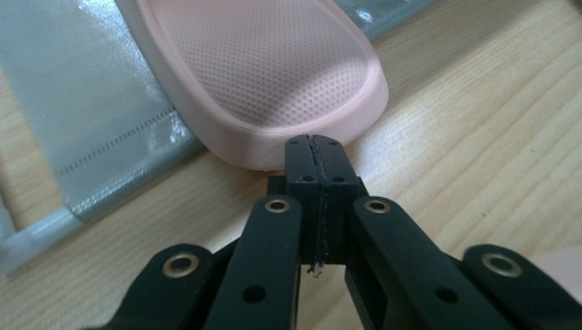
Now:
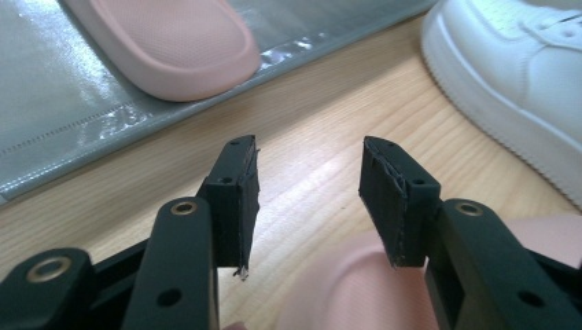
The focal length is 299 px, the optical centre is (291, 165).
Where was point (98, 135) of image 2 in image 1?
[168, 137]
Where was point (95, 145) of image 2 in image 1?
[166, 149]
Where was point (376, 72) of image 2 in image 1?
[501, 20]
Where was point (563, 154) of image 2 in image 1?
out of view
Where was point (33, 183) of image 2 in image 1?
[107, 201]
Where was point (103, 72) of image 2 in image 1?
hidden
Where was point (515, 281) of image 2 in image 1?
on the gripper
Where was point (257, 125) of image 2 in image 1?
hidden
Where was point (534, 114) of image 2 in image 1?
out of view
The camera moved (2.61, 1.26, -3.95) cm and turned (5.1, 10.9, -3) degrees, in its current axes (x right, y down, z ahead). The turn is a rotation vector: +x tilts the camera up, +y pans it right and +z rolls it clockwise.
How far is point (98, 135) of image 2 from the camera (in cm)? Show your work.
Match in image 1: (168, 137)
Lens distortion: small
Without the rotation = (168, 137) rotated by (-5.1, -10.9, 3) degrees = (97, 154)
Shift in y = 154 − 135 = 19 px
Pixels from centre = 154 − 165 = -11 px
Depth = (focal length × move down − pixels from centre × move ahead) ÷ shift = (299 × 1.26 − (-11) × (-3.95)) ÷ 19 = (376.74 − 43.45) ÷ 19 = 333.29 ÷ 19 = 17.5 cm
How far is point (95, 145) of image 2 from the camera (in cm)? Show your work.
Match in image 1: (166, 149)
Lens distortion: small
Without the rotation = (166, 149) rotated by (-5.1, -10.9, 3) degrees = (93, 167)
Shift in y = 167 − 145 = 22 px
Pixels from centre = 167 − 165 = 2 px
Depth = (focal length × move down − pixels from centre × move ahead) ÷ shift = (299 × 1.26 − 2 × (-3.95)) ÷ 22 = (376.74 − (-7.9)) ÷ 22 = 384.64 ÷ 22 = 17.5 cm
